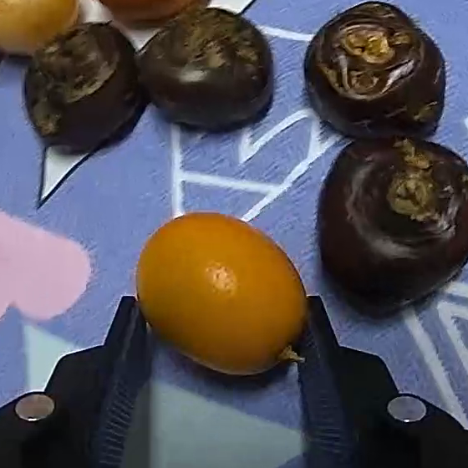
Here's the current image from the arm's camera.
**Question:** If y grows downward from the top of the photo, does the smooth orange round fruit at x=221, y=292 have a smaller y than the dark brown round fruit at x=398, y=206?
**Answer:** No.

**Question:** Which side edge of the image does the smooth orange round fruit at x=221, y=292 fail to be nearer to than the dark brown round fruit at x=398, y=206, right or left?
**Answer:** Right.

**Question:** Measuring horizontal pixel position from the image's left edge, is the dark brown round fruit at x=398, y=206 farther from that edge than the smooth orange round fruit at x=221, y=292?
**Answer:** Yes.

